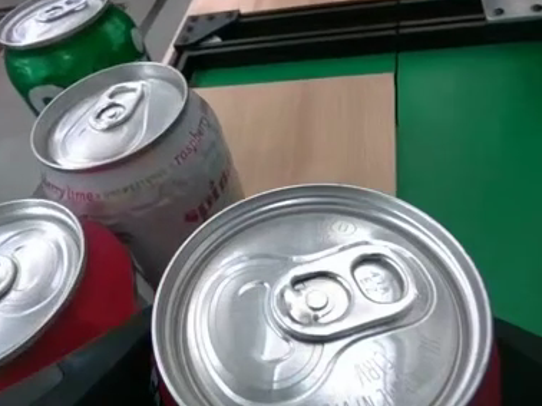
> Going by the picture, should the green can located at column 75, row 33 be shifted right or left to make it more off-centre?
left
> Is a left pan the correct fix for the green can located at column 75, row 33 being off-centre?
yes
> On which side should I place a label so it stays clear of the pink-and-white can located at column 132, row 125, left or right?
right
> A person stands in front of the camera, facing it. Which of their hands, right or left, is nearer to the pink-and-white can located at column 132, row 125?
right
